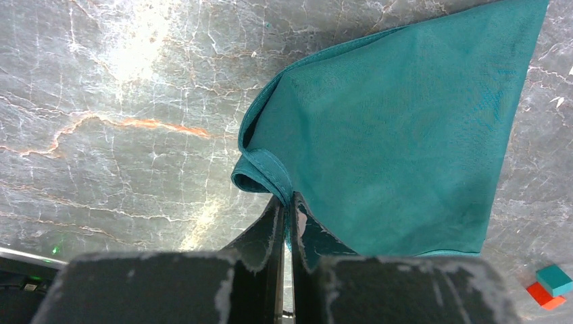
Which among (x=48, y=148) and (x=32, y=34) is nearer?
(x=32, y=34)

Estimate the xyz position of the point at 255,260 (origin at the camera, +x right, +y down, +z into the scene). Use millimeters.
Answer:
(-9, 24, 70)

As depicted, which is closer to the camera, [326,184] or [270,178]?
[270,178]

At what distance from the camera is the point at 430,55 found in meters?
0.19

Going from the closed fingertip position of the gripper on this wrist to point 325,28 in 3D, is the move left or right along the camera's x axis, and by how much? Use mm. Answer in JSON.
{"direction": "right", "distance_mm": 23}

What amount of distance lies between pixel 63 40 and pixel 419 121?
9.32 inches

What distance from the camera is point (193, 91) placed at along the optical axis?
0.18 metres

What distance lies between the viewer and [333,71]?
0.19 m

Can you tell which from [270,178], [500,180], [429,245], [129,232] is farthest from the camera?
[429,245]

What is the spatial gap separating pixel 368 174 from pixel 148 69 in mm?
180

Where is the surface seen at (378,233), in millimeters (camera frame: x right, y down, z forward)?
(86, 70, 288)

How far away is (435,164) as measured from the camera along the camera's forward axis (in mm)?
251

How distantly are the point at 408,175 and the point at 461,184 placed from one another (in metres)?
0.06

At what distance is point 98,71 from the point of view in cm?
17.1

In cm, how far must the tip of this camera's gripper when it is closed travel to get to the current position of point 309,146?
7.5

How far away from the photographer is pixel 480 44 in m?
0.19

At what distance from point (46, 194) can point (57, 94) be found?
0.272 feet

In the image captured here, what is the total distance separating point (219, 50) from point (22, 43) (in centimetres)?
10.4

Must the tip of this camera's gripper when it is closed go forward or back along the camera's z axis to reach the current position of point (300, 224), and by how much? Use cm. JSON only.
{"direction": "back", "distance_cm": 4.9}

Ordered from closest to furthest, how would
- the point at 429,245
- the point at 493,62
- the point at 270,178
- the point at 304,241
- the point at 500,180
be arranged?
1. the point at 304,241
2. the point at 270,178
3. the point at 493,62
4. the point at 500,180
5. the point at 429,245

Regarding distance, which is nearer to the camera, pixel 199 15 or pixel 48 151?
pixel 199 15

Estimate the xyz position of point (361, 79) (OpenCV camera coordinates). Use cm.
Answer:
(4.7, -5.6, 19.3)

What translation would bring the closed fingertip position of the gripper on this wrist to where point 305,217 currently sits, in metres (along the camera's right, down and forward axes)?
(0.007, 0.002, -0.042)

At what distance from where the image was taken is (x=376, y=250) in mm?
301

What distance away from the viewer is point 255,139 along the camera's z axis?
158mm

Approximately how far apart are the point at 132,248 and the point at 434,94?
10.85 inches

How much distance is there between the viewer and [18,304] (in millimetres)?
228
